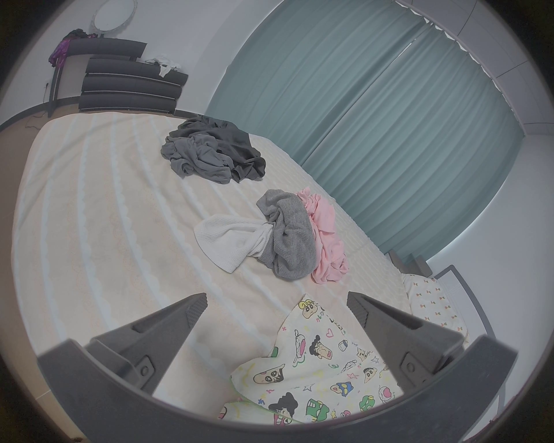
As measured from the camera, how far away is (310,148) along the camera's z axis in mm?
1369

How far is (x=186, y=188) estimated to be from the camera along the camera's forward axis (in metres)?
0.32

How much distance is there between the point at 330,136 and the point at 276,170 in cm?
88.3

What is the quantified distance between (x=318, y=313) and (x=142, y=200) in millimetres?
428

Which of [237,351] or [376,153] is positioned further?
[376,153]

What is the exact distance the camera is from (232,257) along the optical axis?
0.848ft

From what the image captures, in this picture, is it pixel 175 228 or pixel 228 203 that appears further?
pixel 228 203

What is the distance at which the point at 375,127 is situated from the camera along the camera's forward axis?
104.6 centimetres

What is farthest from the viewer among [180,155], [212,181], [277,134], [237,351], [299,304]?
[277,134]

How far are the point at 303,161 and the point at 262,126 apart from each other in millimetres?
659

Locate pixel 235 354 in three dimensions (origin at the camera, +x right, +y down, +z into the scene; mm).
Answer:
(-57, 188, 164)

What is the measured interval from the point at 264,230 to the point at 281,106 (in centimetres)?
162.9

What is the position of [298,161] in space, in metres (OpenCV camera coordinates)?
(0.225, -0.615, 1.474)

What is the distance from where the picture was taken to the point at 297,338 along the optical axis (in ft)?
0.73

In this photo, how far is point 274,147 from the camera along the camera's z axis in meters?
1.12

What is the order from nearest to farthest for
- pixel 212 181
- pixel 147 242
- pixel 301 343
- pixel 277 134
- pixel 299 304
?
pixel 147 242 < pixel 301 343 < pixel 299 304 < pixel 212 181 < pixel 277 134

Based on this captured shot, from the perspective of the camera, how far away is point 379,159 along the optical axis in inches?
44.42

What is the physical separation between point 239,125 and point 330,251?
1.91 m

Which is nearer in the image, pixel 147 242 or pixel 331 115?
pixel 147 242

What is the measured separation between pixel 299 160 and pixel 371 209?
874mm

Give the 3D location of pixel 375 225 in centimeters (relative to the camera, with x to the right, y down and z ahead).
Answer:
(98.9, 3.6, 133.1)

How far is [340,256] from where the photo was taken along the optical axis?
1.360 feet

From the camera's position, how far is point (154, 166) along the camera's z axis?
292 mm
